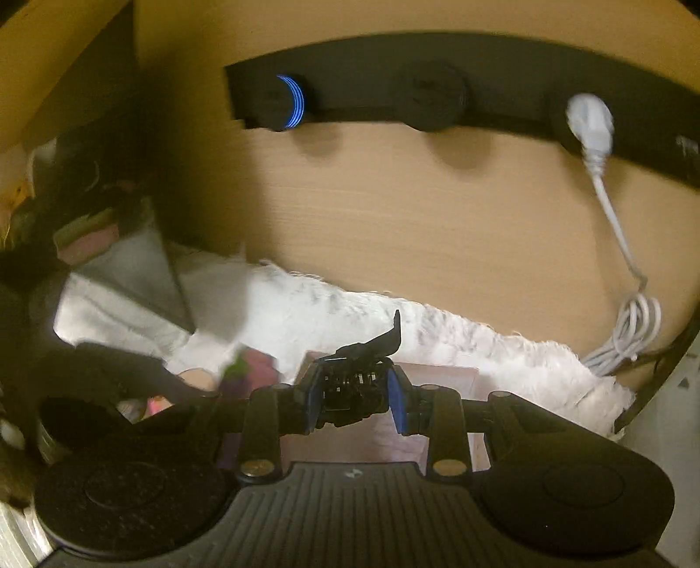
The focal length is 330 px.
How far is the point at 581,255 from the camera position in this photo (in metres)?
0.252

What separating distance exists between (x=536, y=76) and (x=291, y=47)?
227mm

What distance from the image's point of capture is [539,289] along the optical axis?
29.4 centimetres

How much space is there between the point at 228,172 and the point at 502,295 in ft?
1.220

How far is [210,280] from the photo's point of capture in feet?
1.463

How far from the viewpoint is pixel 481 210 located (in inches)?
11.08

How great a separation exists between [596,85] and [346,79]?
0.210 metres

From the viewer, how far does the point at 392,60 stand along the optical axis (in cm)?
22.1

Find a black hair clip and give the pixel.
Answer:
(363, 376)

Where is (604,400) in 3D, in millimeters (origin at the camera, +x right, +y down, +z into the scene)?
(263, 114, 266)

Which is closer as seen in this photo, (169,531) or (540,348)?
(169,531)

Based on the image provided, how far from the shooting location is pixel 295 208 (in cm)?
38.5

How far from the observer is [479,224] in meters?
0.291

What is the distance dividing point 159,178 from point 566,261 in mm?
598

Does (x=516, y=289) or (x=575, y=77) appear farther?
(x=516, y=289)

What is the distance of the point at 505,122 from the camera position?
220mm

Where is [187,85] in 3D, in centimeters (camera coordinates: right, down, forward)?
(-23.0, -28.0, 33.0)

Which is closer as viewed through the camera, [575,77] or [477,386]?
[575,77]
